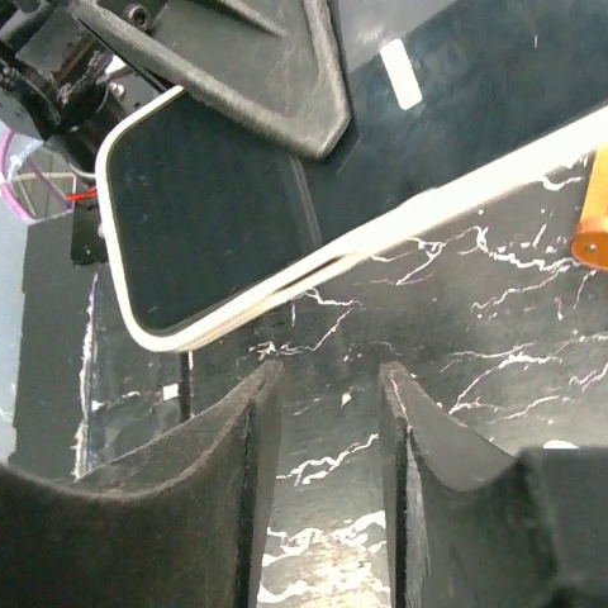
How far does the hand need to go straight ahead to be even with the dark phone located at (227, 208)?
About 30 millimetres, forward only.
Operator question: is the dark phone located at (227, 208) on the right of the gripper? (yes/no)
no
